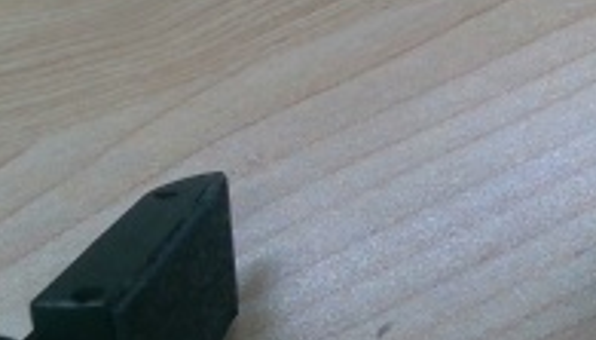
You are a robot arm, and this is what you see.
Estimate the camera's range to the spot at pixel (151,228). (in meters) Digits only.

0.080

does the spot at pixel (570,90) sit closer to the lens than the spot at pixel (441,286) does

No

In this picture, how far from the camera is the spot at pixel (374,215) in meters? Digits only.

0.146

Estimate depth: the spot at pixel (298,304). (in meters) Digits only.

0.136

